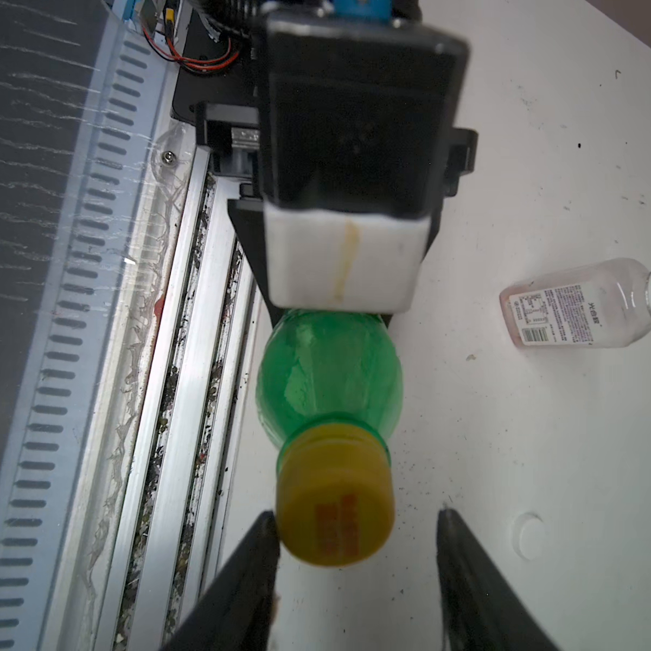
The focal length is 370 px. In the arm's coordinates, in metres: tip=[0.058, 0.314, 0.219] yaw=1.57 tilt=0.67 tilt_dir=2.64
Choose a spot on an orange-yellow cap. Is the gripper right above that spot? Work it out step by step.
Orange-yellow cap: pixel (335, 506)
Spot straight below the gripper: (361, 529)
Gap right in the picture ~ -0.009 m
Gap up in the picture ~ 0.008 m
Picture right, in the arm's axes = (cos(yaw), sin(yaw)) = (cos(1.57), sin(1.57)) = (0.001, 1.000)
Picture up, in the arm's axes = (-sin(yaw), cos(yaw)) = (-1.000, 0.001)
Move = gap right * picture right + gap up * picture up = -0.009 * (0.001, 1.000) + 0.008 * (-1.000, 0.001) = (-0.008, -0.009) m
New position = tip + move = (0.058, 0.314) + (-0.008, -0.009) = (0.050, 0.305) m
Length of the move = sqrt((-0.008)**2 + (-0.009)**2) = 0.012 m
Lined up (within 0.02 m)? 0.012 < 0.02, so yes
